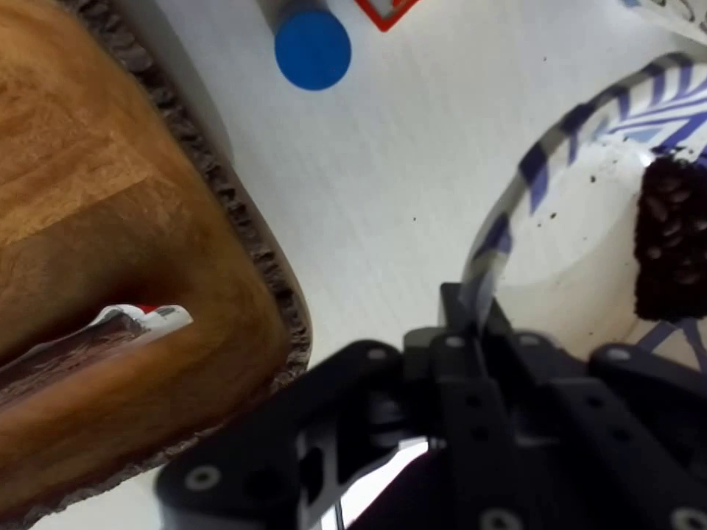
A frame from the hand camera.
How far into the scene is the spot at pixel (192, 162), counting from the camera? Measure in centimeters.
23.3 cm
How much distance separates the camera from the spot at pixel (372, 206)? Measure in centimeters.
31.0 cm
distance camera the beans at (688, 260)
Measure in centimeters.
19.6 cm
